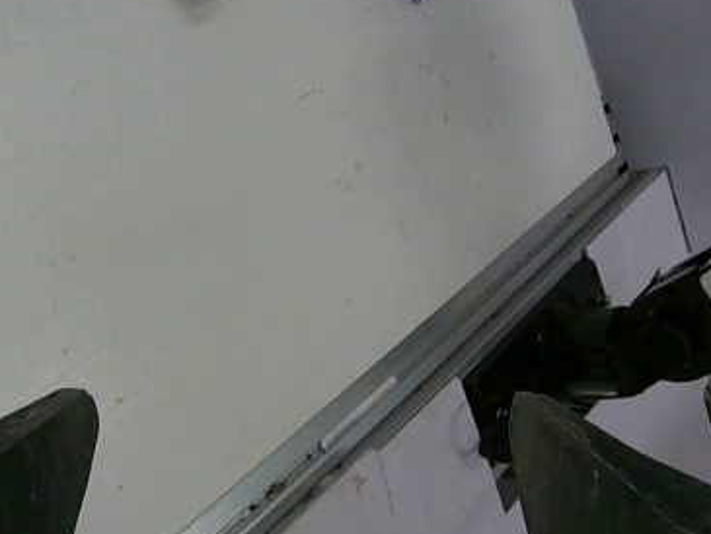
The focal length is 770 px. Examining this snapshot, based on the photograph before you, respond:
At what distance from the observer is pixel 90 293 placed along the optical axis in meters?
0.329

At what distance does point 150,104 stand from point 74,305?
0.104 meters

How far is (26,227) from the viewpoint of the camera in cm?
31.2

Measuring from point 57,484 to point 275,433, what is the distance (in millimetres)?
272

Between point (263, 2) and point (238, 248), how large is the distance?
137 mm

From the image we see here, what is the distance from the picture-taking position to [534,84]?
62.0 centimetres

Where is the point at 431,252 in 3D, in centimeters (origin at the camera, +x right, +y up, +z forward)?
(4.9, 0.9, 50.3)

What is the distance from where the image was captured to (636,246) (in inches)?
28.18

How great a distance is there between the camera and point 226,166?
15.38 inches

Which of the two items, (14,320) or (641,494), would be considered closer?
(641,494)

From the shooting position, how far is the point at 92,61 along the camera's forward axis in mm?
344

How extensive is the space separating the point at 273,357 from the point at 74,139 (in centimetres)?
14.6

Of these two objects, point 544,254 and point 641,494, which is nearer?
point 641,494

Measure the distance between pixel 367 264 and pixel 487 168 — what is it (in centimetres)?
15.2

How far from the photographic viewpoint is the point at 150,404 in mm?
343

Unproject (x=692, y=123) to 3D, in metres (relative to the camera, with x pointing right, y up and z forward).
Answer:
(0.316, 0.134, 0.739)

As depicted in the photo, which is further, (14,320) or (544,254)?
(544,254)

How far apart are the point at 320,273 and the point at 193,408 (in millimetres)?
110

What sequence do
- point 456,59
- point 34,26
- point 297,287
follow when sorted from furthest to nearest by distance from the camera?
point 456,59, point 297,287, point 34,26

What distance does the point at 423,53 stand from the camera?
520 mm

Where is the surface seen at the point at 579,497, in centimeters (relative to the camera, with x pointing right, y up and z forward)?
(3.2, -3.3, 10.8)

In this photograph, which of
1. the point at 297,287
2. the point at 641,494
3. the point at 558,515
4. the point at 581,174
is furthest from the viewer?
the point at 581,174

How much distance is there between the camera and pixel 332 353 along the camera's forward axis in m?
0.429
